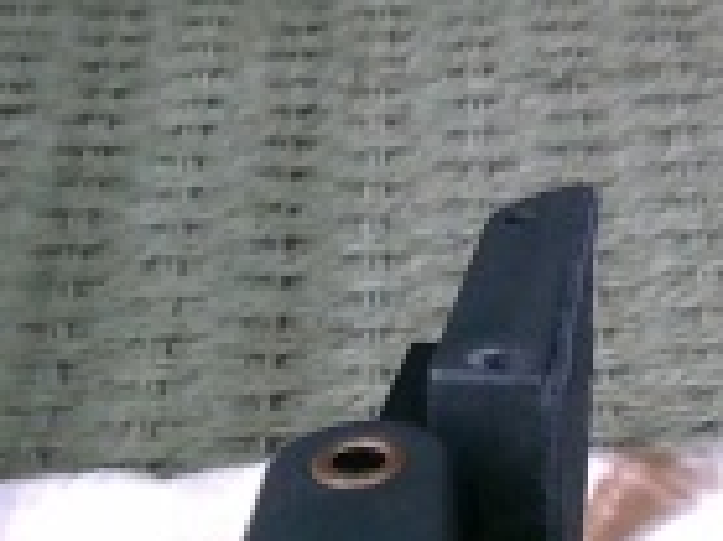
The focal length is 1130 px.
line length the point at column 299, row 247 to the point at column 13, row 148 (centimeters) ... 8
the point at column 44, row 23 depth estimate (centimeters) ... 34
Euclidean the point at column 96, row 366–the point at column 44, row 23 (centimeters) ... 11
